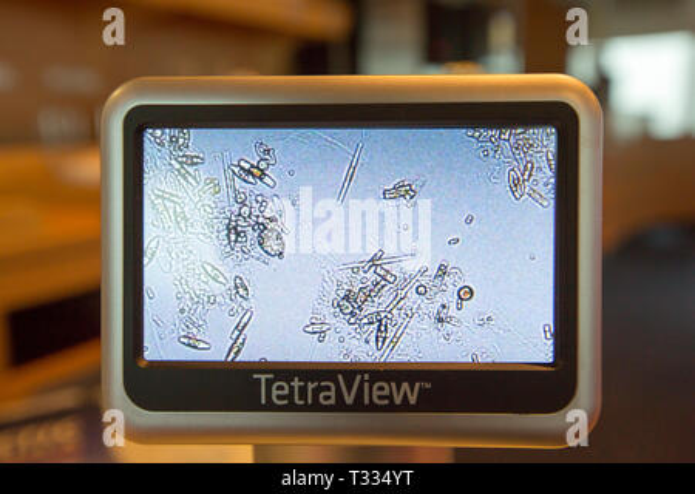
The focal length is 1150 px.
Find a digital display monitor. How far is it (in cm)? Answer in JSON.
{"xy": [349, 243], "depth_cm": 26.4}
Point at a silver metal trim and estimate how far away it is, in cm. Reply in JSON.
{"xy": [348, 422], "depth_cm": 27.0}
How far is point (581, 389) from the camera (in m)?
0.267
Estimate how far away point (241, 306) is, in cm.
26.6
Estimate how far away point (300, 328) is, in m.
0.266
